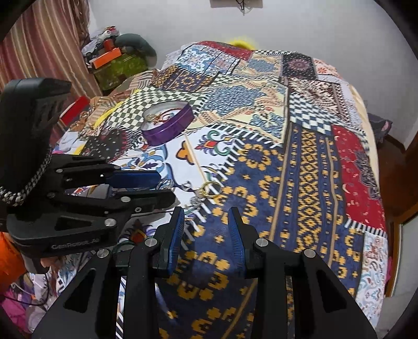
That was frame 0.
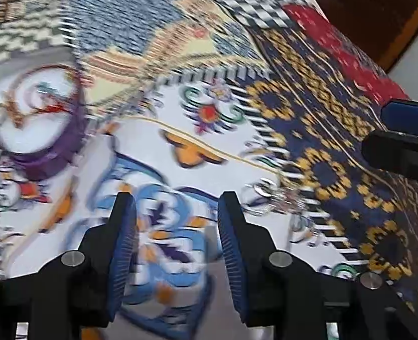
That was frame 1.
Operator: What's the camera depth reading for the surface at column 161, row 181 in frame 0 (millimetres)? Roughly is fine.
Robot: About 175 mm.
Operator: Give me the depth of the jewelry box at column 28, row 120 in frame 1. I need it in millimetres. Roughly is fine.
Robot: Roughly 183 mm.
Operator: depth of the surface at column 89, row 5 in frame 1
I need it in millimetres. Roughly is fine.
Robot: 267 mm or so.
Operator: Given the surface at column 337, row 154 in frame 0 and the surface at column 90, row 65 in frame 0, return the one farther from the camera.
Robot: The surface at column 90, row 65 in frame 0 sits farther back.
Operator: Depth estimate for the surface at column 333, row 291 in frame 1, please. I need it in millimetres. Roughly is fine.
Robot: Maybe 75 mm.
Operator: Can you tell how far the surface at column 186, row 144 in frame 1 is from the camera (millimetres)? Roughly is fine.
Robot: About 190 mm.
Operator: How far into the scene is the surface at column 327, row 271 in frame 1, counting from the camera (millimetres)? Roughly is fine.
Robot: The surface at column 327, row 271 in frame 1 sits about 152 mm away.
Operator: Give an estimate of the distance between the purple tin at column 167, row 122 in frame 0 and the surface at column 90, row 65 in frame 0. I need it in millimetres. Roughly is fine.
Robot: Just about 1742 mm.
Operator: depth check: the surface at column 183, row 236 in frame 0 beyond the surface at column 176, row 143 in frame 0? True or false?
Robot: false
